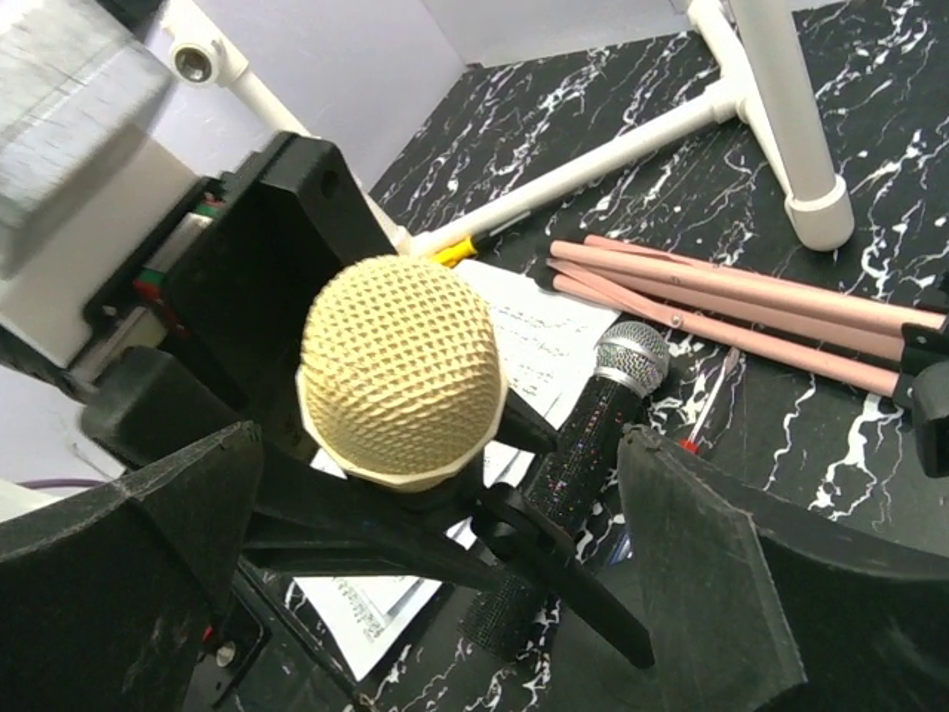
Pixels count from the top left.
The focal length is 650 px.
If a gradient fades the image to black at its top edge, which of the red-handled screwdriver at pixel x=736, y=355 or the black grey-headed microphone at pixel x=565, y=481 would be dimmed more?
the red-handled screwdriver
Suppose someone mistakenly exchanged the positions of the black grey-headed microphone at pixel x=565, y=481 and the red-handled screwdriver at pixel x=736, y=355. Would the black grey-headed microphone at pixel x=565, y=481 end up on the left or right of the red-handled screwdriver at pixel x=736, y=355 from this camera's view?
right
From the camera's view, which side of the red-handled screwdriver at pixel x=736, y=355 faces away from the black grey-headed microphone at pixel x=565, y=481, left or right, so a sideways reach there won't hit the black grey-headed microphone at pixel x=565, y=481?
right
